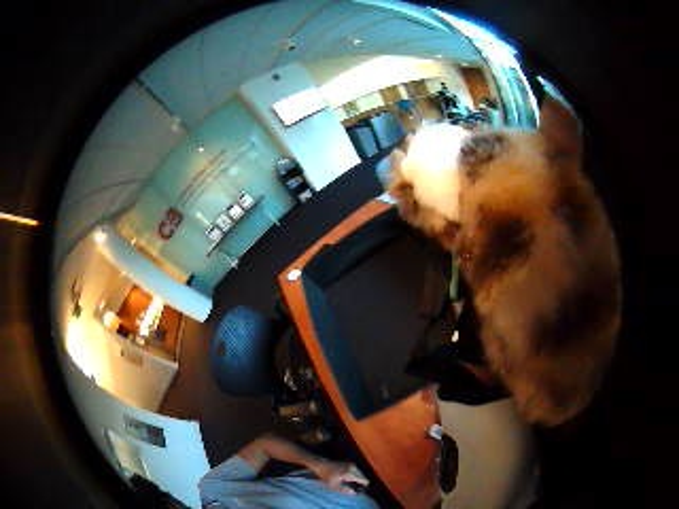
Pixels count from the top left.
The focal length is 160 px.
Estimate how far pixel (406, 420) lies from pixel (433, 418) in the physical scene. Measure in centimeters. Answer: approx. 6.0 cm
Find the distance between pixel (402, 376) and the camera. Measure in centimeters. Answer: approx. 31.0 cm
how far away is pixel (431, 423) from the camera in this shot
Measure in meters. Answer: approx. 0.244 m
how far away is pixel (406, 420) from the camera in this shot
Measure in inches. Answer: approx. 10.7 in
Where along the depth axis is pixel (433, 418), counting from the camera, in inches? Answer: approx. 9.7 in
